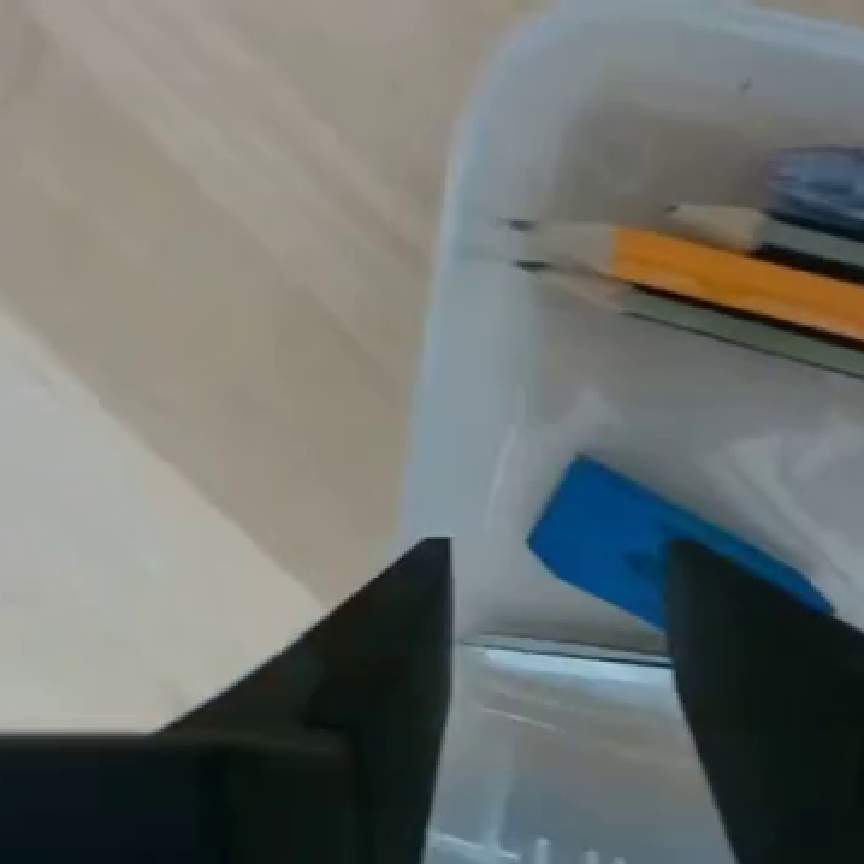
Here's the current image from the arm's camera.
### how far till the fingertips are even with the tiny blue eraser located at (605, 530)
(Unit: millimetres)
18 mm

